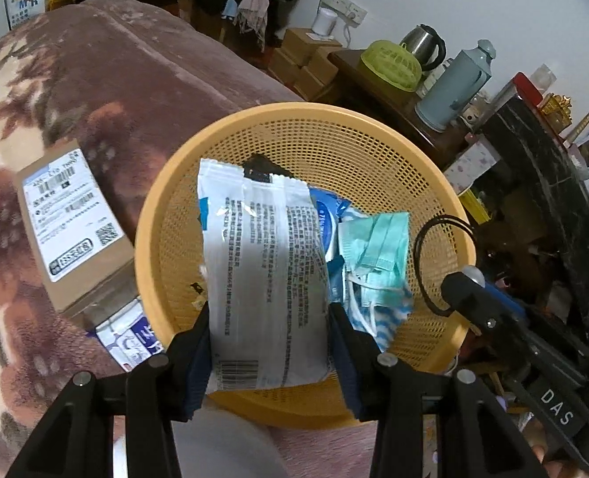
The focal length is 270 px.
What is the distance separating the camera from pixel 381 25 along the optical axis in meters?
0.983

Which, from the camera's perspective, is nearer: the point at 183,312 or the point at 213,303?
the point at 213,303

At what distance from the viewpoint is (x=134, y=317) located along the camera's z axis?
207mm

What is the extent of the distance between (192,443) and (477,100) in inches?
52.13

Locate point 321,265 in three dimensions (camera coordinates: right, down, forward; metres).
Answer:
(0.011, 0.011, 0.112)

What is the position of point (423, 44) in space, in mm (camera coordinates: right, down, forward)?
(548, -802, 822)

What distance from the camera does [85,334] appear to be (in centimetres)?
19.7

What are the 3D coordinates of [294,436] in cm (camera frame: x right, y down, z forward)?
(0.3, 18.7, 20.9)

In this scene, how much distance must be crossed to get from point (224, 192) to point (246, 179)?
1.2cm

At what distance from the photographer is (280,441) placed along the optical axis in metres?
0.205

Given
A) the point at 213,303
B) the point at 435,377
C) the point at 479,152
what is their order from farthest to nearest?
1. the point at 479,152
2. the point at 213,303
3. the point at 435,377

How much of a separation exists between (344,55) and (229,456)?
1060 mm

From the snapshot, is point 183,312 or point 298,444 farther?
point 298,444

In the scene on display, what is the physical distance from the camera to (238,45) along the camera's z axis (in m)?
1.203

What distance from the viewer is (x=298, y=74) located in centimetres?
123.2

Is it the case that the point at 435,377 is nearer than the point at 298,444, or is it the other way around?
the point at 435,377

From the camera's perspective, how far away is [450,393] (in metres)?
0.063

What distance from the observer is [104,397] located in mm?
57

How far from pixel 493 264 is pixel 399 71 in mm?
857

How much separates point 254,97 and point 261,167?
175 millimetres

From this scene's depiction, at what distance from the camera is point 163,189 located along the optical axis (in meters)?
0.190

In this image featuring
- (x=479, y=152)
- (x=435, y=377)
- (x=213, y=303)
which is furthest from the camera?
(x=479, y=152)

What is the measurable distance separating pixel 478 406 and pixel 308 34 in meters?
1.520
